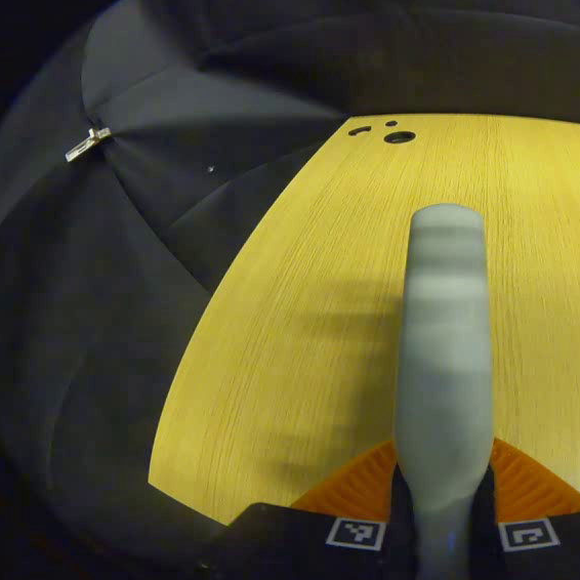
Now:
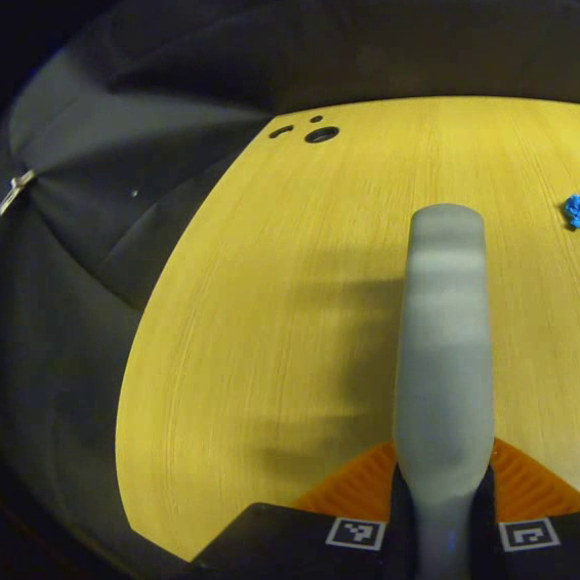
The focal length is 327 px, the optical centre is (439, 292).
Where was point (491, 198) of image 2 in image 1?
[549, 200]
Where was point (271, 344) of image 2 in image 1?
[363, 296]
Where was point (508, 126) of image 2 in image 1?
[561, 145]
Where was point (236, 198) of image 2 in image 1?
[322, 181]
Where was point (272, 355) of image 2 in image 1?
[364, 304]
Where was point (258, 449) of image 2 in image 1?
[341, 384]
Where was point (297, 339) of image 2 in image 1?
[389, 293]
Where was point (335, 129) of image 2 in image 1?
[411, 134]
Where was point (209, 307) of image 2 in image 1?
[300, 266]
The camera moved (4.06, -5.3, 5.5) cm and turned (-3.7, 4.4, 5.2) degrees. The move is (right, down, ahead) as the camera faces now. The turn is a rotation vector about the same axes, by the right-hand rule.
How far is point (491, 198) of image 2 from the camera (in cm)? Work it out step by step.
In image 1: (549, 200)
Lens distortion: too large to triangulate
Estimated depth ≈ 30.8 cm
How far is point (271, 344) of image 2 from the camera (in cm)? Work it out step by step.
In image 1: (363, 296)
Lens distortion: too large to triangulate
Estimated depth ≈ 22.7 cm
